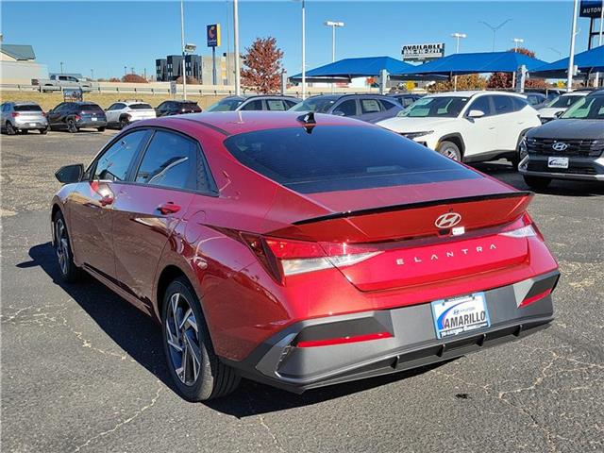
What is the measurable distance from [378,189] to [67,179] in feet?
10.5

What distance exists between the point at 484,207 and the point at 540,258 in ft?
1.74

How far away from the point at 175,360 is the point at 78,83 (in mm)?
72832

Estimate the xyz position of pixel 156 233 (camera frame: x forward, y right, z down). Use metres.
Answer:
(3.62, -0.87, 0.04)

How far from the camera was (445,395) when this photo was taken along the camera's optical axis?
3438 mm

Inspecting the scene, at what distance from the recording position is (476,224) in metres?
3.05

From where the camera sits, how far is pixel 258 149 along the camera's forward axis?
3.59 m

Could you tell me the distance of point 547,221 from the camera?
26.6ft

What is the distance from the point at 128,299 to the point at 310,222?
205 cm

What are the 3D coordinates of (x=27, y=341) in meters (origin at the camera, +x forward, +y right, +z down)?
(4.36, -1.97, 0.82)

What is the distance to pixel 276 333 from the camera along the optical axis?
271cm

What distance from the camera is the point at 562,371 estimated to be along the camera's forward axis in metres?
3.71

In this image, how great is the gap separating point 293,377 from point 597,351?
2.37m

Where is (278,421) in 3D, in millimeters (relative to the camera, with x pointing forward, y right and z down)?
(3201, -122, 1027)

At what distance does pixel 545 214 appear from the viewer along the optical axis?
8.57 meters

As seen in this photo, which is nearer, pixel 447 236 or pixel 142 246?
pixel 447 236

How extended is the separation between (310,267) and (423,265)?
1.84 feet

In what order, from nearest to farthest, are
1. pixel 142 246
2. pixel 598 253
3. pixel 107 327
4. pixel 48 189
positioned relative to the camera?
pixel 142 246
pixel 107 327
pixel 598 253
pixel 48 189

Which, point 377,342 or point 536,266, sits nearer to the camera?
point 377,342

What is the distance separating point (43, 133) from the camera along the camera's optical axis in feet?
102

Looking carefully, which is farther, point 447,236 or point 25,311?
point 25,311

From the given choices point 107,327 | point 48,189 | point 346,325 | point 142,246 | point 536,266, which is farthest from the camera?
point 48,189

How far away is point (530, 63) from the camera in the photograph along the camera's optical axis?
2850 centimetres
